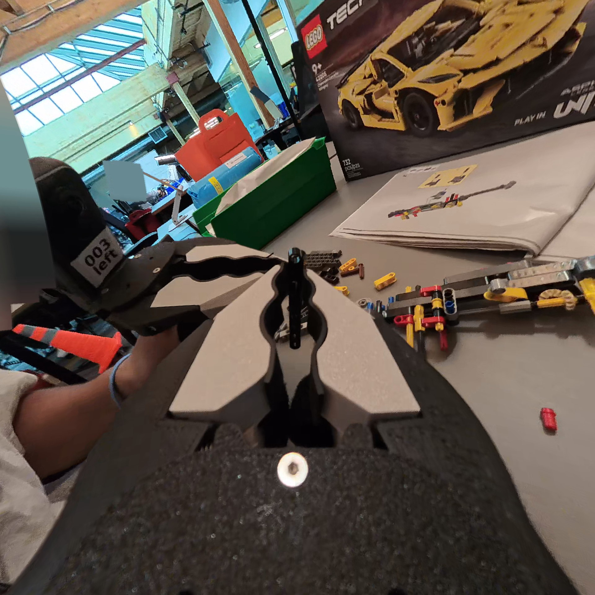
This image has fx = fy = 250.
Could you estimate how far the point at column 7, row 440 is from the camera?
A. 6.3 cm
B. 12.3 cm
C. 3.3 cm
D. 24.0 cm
D
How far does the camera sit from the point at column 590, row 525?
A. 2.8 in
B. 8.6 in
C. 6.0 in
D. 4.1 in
D
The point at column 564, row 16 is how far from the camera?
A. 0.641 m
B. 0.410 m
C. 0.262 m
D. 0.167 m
C
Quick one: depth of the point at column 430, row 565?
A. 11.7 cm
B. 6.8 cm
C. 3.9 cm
C
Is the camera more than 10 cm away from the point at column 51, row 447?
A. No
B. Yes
B
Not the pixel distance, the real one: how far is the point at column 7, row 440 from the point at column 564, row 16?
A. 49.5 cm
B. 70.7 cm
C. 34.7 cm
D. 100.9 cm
B
